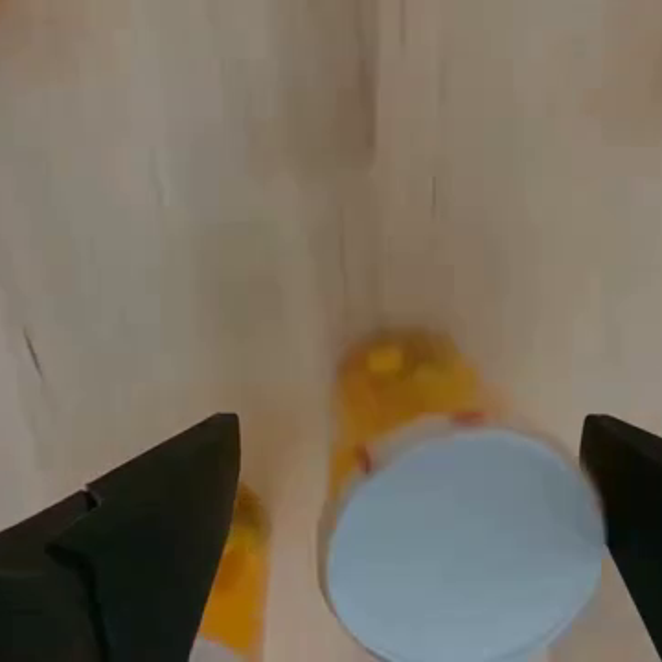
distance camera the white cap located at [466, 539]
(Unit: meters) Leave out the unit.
0.092

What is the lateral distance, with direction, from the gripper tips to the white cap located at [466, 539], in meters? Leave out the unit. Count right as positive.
0.006

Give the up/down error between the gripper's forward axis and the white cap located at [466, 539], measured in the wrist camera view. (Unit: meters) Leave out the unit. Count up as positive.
-0.006

